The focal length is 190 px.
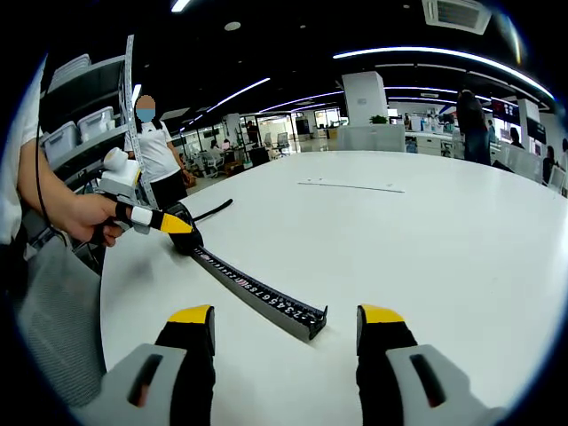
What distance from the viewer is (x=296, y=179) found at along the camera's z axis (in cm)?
57.4

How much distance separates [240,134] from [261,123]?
0.685 meters

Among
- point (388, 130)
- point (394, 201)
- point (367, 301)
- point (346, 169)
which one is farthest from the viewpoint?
point (388, 130)

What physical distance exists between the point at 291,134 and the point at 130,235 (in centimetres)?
533.3

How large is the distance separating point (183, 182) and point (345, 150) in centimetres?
122.0

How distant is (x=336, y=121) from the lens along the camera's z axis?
188.71 inches

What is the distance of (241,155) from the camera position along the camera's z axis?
4.832 metres

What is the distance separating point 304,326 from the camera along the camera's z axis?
0.131 metres

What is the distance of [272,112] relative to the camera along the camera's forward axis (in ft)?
16.174

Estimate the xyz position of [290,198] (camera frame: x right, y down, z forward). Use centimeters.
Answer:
(0.8, -4.8, 43.6)

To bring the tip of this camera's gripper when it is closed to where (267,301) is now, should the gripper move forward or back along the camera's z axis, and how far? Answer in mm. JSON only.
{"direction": "forward", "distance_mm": 39}

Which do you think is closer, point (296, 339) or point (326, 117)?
point (296, 339)

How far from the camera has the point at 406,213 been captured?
11.04 inches

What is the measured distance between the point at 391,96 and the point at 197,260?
264.63 inches

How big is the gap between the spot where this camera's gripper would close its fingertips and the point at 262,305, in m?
0.053

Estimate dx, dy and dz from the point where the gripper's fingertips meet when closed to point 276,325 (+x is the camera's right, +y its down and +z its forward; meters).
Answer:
(-0.014, 0.036, 0.027)

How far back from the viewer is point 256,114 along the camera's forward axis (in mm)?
4912

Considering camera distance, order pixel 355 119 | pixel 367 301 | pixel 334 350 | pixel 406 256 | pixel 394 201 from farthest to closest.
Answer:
pixel 355 119
pixel 394 201
pixel 406 256
pixel 367 301
pixel 334 350

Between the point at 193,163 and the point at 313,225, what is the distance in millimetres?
5833

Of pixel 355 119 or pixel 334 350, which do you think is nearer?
pixel 334 350

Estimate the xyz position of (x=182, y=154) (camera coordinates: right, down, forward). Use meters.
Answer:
(-3.235, -1.973, 4.906)

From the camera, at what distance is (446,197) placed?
0.300 m

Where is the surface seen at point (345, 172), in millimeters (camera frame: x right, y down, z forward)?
(186, -147, 565)

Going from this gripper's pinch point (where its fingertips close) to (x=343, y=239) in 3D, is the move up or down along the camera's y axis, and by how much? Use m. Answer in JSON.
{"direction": "up", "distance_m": 0.033}

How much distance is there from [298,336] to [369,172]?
0.521 m

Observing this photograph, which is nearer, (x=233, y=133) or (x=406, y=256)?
(x=406, y=256)

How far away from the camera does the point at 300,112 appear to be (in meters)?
5.010
